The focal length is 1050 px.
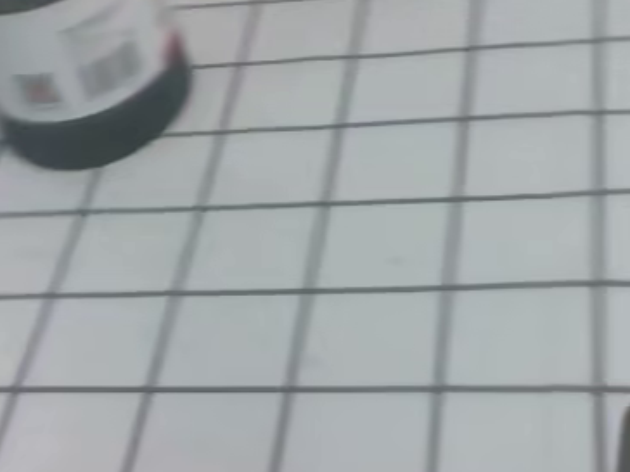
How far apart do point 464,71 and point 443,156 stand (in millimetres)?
41

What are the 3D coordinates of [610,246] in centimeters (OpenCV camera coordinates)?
(8.7, 0.3, 31.3)

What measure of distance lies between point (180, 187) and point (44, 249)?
51 millimetres

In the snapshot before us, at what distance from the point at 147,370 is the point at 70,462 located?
35mm

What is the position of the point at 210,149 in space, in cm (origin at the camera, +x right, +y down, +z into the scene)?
(-3.7, -3.0, 36.9)

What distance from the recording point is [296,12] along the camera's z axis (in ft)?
1.334

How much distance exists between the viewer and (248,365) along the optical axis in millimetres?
305

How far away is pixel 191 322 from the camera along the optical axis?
12.60 inches

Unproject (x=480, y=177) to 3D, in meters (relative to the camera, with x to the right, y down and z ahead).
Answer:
(0.053, -0.019, 0.339)

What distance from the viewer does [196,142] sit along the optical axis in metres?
0.374

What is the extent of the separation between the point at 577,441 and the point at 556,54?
0.494ft

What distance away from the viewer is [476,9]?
0.392 meters

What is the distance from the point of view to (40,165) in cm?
37.8

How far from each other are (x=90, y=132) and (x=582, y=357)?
0.594ft

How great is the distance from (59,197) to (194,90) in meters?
0.065

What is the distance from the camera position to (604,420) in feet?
0.910

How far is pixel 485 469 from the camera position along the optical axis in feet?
0.896

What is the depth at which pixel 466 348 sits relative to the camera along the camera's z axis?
0.297m
